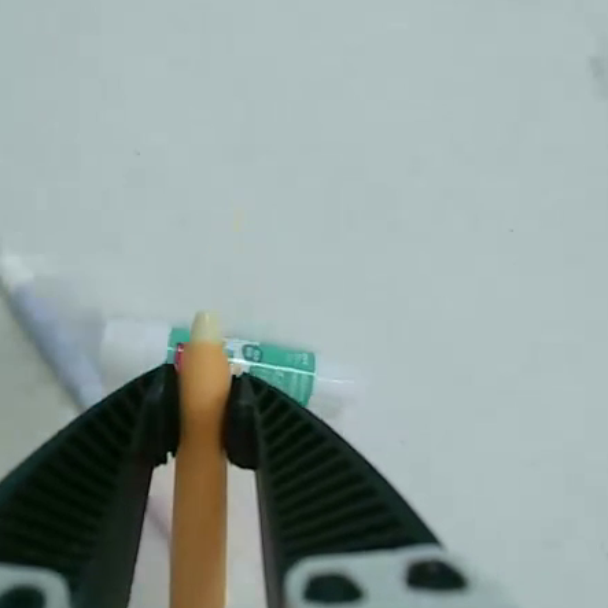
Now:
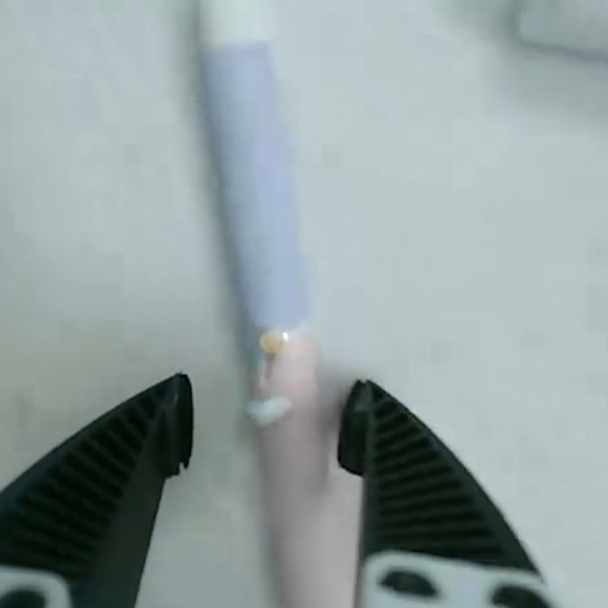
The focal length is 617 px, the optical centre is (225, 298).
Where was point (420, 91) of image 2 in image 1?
[123, 328]
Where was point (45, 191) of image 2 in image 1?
out of view
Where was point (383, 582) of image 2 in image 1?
on the gripper
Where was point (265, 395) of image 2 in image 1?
hidden
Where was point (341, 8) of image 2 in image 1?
[84, 284]
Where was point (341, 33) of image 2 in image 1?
[83, 296]
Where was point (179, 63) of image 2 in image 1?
out of view
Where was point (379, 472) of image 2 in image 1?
on the gripper
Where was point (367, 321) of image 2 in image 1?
hidden
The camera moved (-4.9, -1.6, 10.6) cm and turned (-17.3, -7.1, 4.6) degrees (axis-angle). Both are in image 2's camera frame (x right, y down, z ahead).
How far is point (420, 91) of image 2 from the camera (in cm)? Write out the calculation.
In image 1: (123, 328)
Lens distortion: small
Without the rotation = (123, 328) rotated by (17.3, 7.1, -4.6) degrees = (194, 144)
Parallax in x = 194 - 420 = -226 px
Pixels from centre = 194 - 225 = -31 px
Depth = (focal length × move right - pixels from centre × move ahead) / parallax = (617 × (-4.9) - (-31) × 10.6) / (-226) = (-3023.3 - (-328.6)) / (-226) = -2694.7 / (-226) = 11.9 cm
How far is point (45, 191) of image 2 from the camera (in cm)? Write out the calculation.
In image 1: out of view, so can't triangulate
Estimated depth ≈ 13.2 cm
